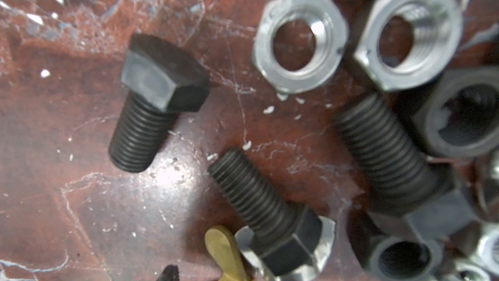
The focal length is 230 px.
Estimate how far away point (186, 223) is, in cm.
10.1
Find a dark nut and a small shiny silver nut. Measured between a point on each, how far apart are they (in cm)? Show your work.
Dark nut: at (460, 115), depth ≈ 7.2 cm
Small shiny silver nut: at (307, 5), depth ≈ 5.9 cm
Offset across the image ≈ 5.9 cm
Depth offset = 7.2 − 5.9 = 1.3 cm
Total distance = √(offset across the image² + depth offset²) = √(5.9² + 1.3²) = 6.0 cm
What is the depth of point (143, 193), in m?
0.098
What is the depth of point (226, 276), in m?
0.099
